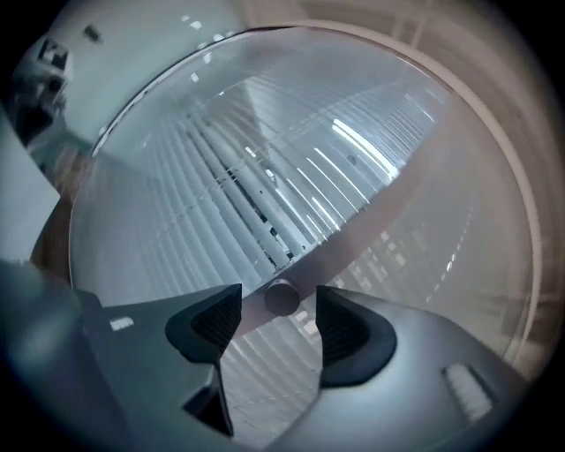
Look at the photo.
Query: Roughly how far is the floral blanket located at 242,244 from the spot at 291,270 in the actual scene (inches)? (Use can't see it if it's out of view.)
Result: can't see it
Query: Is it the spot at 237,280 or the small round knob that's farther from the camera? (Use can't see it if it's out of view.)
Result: Between the spot at 237,280 and the small round knob, the one lying at greater depth is the spot at 237,280.
